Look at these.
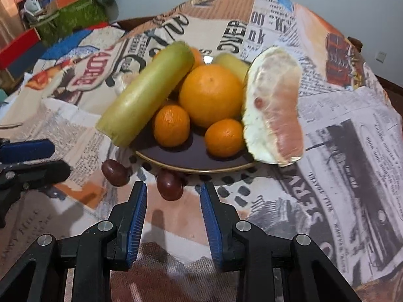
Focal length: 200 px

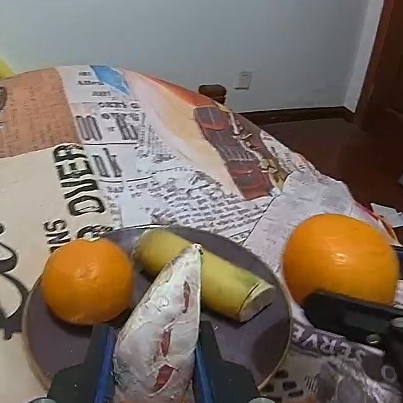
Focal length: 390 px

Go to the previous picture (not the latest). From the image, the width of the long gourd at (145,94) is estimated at 3.2 cm.
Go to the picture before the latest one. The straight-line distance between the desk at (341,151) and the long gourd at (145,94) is 19.8 cm.
